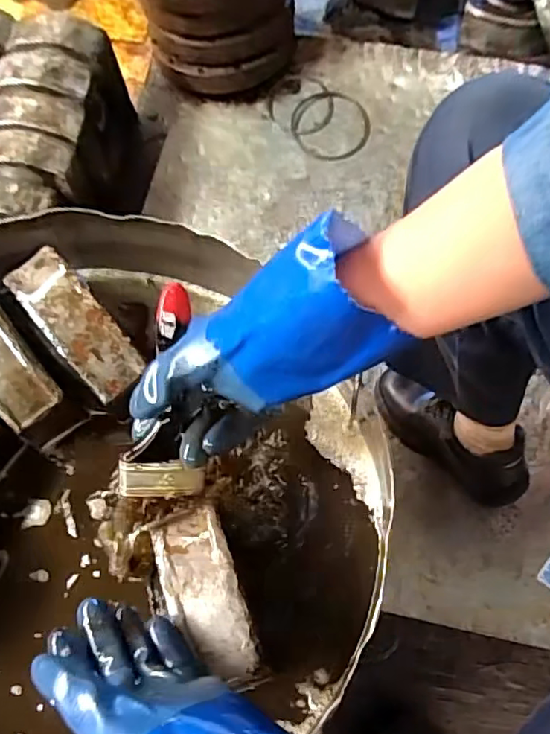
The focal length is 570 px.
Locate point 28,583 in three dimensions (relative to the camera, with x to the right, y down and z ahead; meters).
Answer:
(-0.240, 0.216, 0.529)

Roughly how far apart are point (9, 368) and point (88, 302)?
9.5cm

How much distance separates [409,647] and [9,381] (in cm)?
61.1

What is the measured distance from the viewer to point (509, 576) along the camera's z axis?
79.4 centimetres

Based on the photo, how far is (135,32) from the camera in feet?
4.551

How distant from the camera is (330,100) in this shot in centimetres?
124.9

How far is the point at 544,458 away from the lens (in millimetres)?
895

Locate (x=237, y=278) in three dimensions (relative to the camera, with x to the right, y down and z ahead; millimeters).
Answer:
(-35, -70, 633)

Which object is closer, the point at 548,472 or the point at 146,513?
the point at 146,513

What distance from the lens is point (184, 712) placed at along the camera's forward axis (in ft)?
0.986

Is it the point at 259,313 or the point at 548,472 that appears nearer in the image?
the point at 259,313

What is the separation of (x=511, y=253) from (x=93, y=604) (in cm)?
37.6

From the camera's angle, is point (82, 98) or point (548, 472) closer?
point (548, 472)

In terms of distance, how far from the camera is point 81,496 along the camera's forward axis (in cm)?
57.5

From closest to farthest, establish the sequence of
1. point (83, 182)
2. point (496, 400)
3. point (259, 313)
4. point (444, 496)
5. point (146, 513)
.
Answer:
point (259, 313) → point (146, 513) → point (496, 400) → point (444, 496) → point (83, 182)

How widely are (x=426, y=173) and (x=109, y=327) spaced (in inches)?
11.95

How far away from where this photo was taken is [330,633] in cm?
49.7

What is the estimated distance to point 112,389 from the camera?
570 mm

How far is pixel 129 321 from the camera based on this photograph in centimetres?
67.7

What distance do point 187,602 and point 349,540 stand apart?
0.182 meters

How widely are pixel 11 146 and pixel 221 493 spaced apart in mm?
711

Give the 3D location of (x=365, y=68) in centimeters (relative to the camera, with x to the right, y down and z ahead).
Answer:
(17.1, -48.9, 125.9)

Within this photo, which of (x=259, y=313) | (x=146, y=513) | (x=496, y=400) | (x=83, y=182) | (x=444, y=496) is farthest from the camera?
(x=83, y=182)
